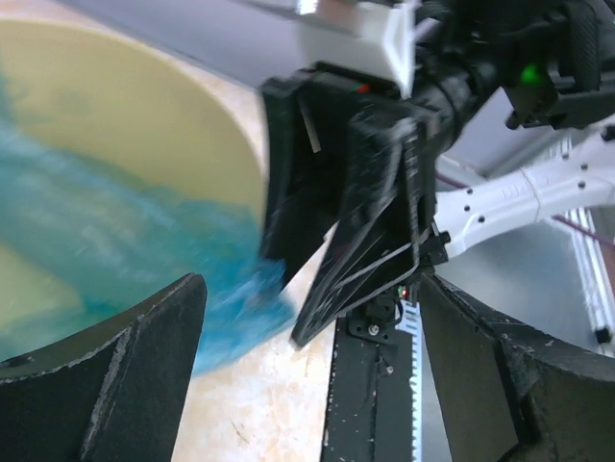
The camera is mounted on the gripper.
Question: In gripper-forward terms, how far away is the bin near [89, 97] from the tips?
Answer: 167 mm

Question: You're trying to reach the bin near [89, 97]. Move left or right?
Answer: left

